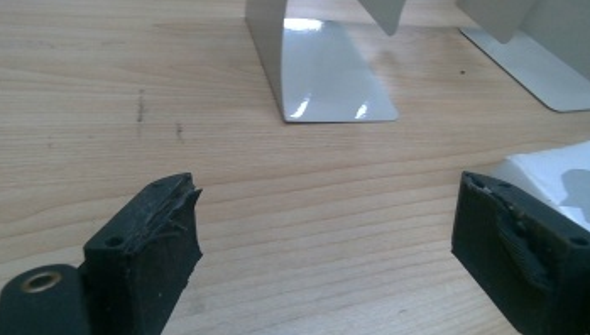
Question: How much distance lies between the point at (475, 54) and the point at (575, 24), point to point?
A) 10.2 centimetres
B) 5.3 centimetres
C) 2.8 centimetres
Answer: A

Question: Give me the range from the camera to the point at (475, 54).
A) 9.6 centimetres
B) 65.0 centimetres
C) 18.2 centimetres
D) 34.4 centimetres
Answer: D

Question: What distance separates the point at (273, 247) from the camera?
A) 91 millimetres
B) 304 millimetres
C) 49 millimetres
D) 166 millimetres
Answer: D

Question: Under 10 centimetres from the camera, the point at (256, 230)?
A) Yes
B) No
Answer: B

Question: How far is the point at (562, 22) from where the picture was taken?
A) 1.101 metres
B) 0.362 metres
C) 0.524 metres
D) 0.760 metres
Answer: B

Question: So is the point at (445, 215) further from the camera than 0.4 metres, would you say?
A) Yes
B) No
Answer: B

